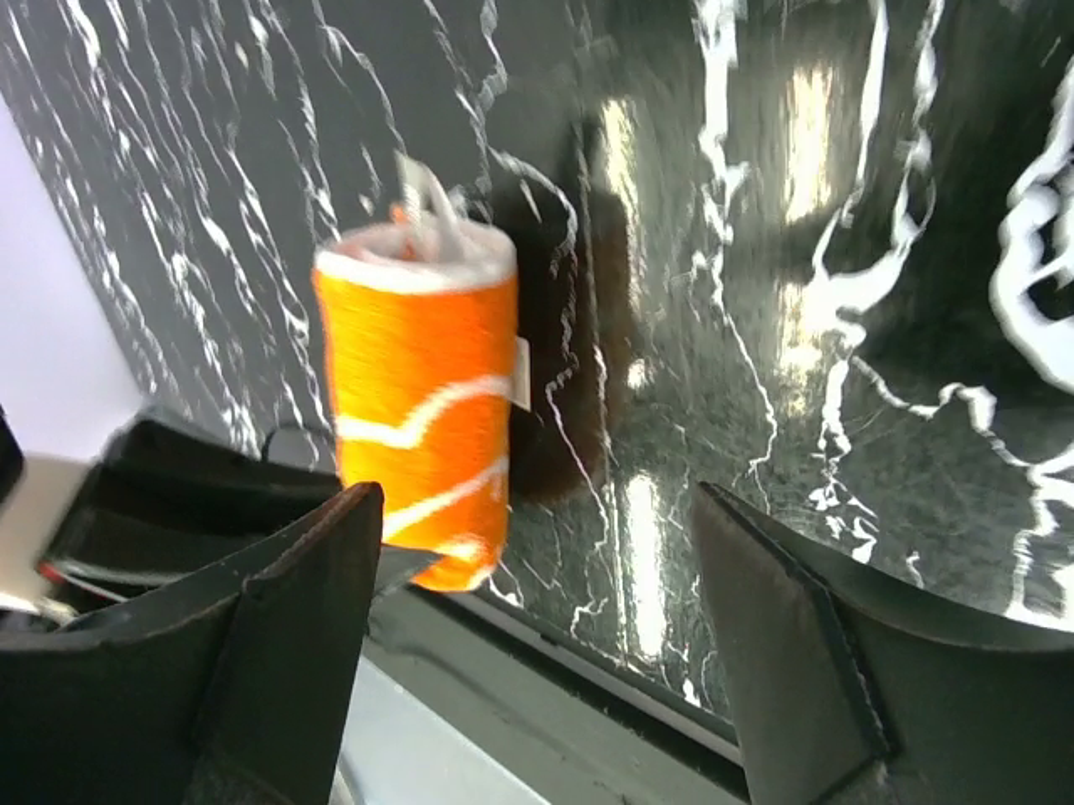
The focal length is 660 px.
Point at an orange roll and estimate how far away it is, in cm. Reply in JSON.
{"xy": [420, 403], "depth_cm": 19.9}
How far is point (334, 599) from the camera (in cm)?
11.4
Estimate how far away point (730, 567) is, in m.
0.119
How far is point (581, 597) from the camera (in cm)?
28.7
